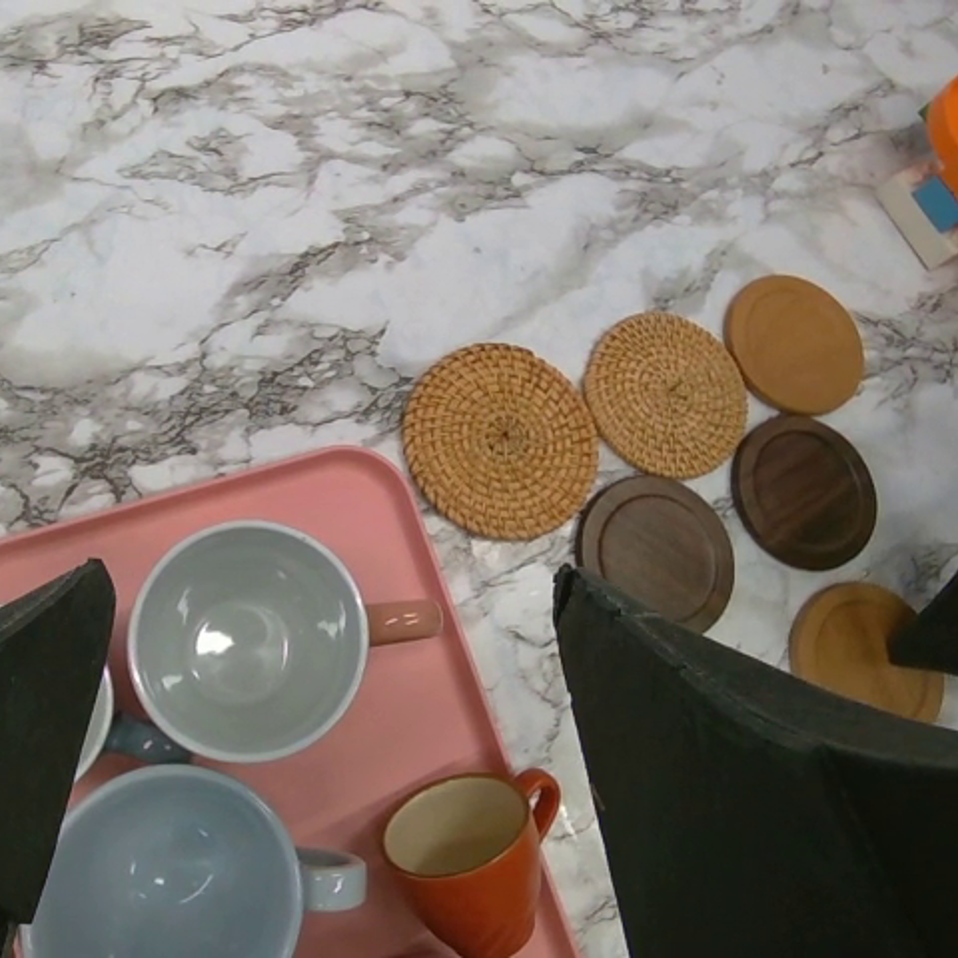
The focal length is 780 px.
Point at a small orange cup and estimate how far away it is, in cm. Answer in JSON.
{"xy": [464, 837], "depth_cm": 33.2}
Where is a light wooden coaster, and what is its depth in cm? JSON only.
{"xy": [499, 428], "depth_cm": 41.3}
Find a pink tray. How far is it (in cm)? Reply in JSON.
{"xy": [414, 727], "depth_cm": 36.6}
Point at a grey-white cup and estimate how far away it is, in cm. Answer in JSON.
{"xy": [174, 863], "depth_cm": 29.5}
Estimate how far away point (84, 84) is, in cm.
42.6
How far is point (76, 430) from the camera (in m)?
0.377
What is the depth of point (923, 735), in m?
0.073
